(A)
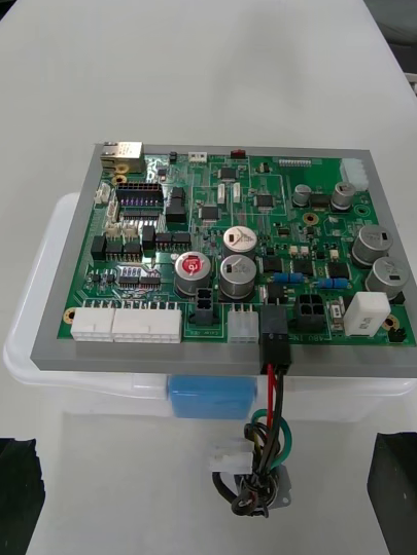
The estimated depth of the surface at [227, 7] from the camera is 80cm.
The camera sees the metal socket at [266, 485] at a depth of 20cm.
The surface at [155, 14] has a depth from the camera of 78cm.
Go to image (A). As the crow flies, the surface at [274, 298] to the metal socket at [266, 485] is 9cm.
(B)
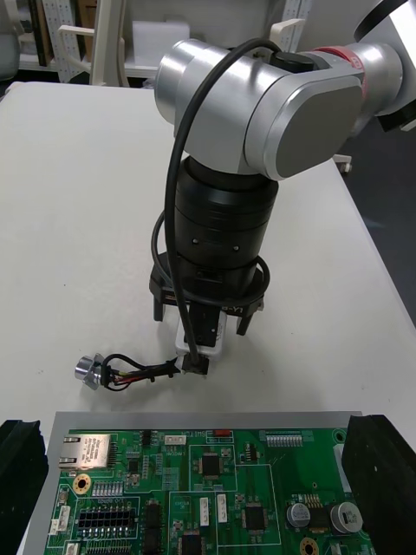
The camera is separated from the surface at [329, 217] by 59cm.
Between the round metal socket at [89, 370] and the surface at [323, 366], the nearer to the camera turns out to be the round metal socket at [89, 370].
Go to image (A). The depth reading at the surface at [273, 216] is 24cm.
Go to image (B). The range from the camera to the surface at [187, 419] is 20cm.
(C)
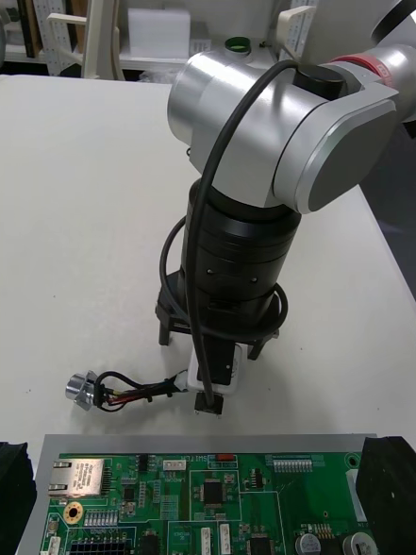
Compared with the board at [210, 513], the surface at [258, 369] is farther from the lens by 24cm.
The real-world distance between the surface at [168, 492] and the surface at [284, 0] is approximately 280cm.
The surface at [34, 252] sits 49cm from the camera.
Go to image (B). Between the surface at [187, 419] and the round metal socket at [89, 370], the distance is 18cm.
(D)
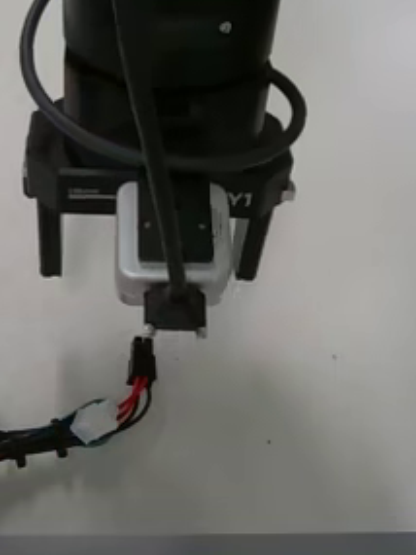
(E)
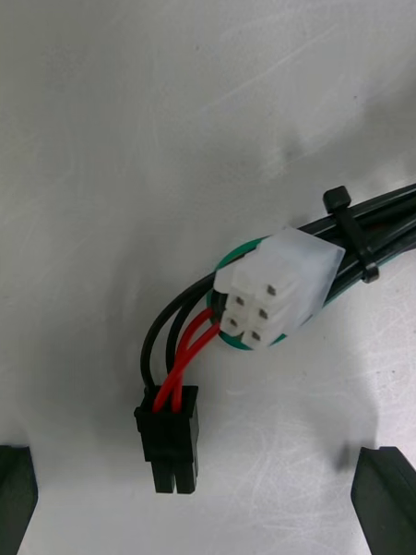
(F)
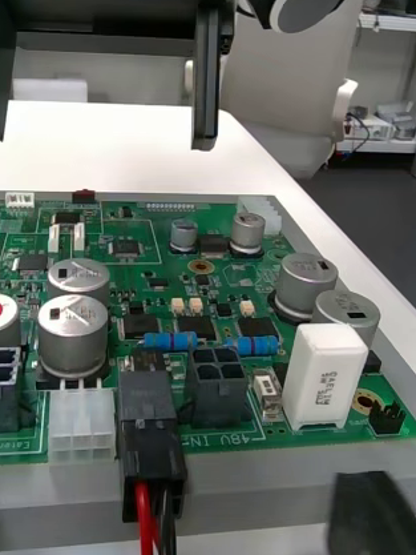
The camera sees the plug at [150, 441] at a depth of 10cm.
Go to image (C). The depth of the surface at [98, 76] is 108cm.
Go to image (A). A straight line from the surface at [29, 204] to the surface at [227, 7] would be 62cm long.
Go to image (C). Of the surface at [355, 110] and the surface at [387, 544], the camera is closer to the surface at [387, 544].
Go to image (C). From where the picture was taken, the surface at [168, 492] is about 19cm away.
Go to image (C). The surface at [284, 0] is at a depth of 228cm.
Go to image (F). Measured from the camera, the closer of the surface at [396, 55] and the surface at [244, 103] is the surface at [244, 103].
